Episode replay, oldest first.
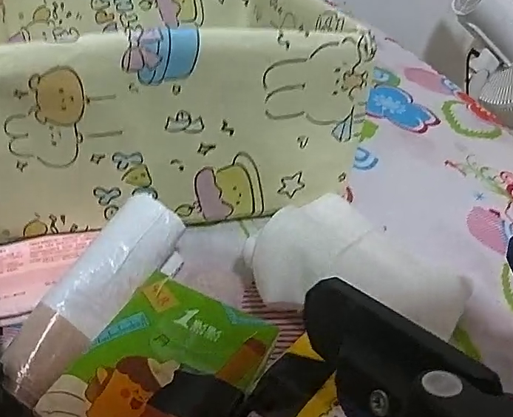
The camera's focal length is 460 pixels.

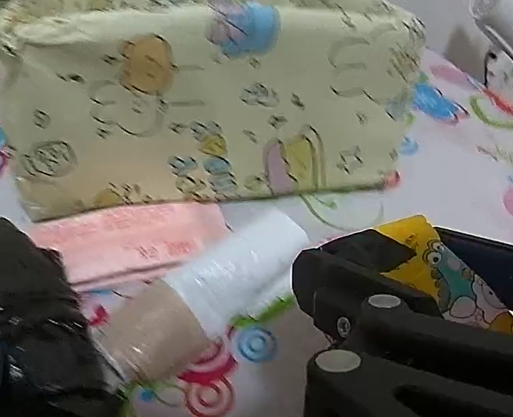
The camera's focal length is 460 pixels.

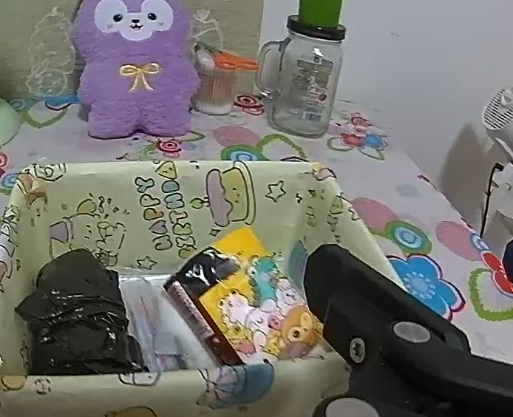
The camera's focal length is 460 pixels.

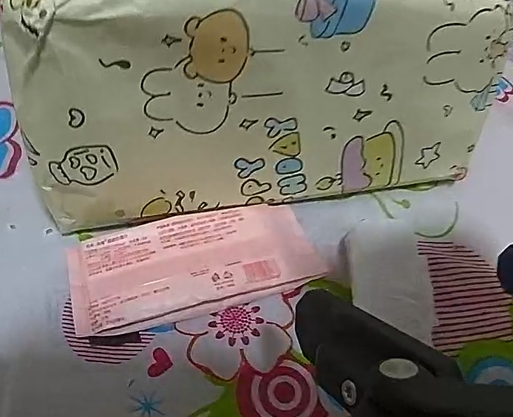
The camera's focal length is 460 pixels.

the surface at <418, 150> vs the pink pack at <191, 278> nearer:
The pink pack at <191, 278>.
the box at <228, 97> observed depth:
14.2cm.
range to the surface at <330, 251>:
18.1cm.
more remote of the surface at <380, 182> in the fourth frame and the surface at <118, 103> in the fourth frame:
The surface at <380, 182> in the fourth frame.
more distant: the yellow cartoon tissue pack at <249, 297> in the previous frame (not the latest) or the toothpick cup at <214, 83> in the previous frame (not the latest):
The toothpick cup.
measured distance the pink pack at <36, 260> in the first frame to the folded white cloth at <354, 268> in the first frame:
13.1cm.
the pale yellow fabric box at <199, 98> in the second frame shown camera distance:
18.3cm.
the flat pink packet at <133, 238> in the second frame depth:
18.9cm.
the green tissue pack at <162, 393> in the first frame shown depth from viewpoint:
12.7cm.
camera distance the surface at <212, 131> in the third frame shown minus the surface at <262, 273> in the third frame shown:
31.9cm.
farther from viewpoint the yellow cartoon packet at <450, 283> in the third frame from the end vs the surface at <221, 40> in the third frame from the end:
The surface at <221, 40> in the third frame from the end.
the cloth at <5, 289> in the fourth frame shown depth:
14.9cm.
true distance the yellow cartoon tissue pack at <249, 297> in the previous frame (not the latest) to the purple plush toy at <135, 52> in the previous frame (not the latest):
35.1cm.
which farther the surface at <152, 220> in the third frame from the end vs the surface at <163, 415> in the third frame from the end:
The surface at <152, 220> in the third frame from the end.
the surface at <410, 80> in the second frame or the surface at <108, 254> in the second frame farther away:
The surface at <410, 80> in the second frame.
